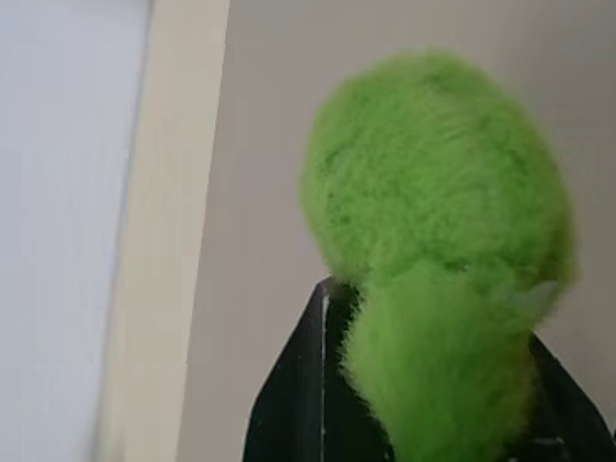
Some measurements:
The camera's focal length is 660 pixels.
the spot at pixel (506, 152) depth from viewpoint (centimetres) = 6.5
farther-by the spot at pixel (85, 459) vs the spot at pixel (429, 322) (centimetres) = 49.7
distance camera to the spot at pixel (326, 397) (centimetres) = 6.1
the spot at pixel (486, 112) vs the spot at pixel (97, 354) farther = spot at pixel (97, 354)
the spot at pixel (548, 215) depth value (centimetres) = 6.3
